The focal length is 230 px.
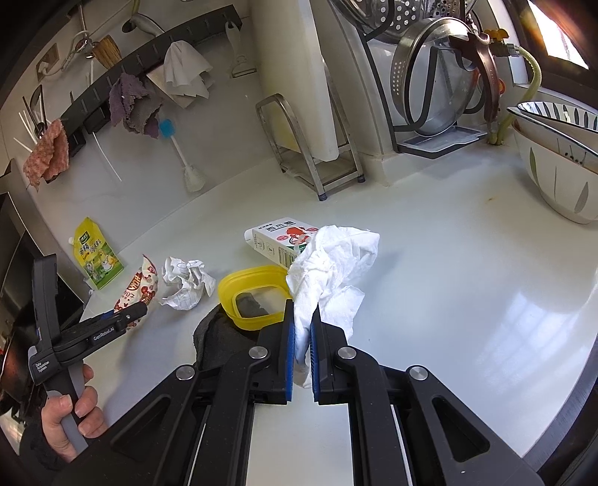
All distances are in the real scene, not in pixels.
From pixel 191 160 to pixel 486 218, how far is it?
0.532 metres

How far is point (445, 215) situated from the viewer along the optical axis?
0.218m

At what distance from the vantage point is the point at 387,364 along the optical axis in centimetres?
13.6

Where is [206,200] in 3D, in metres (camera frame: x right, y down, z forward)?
(-0.215, -0.125, 0.487)

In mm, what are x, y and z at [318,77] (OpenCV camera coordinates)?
(20, -191, 192)

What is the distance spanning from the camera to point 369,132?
0.277m

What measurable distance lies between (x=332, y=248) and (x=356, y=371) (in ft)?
0.271

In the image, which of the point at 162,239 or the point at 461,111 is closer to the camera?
the point at 461,111

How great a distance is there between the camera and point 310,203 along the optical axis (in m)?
0.340

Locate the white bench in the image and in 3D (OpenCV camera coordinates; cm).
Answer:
(467, 262), at (14.9, 0.6, 16.5)

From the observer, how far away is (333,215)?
0.294 metres

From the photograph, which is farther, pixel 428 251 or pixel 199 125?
pixel 199 125

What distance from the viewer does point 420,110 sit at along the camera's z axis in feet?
0.659

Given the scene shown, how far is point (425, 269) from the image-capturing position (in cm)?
18.0

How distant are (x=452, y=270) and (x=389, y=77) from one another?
240 mm

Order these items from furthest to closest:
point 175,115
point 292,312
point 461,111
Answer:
point 175,115
point 461,111
point 292,312

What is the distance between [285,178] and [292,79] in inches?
9.68

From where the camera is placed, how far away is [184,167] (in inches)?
17.14

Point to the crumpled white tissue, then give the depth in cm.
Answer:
(331, 262), 13.4 cm
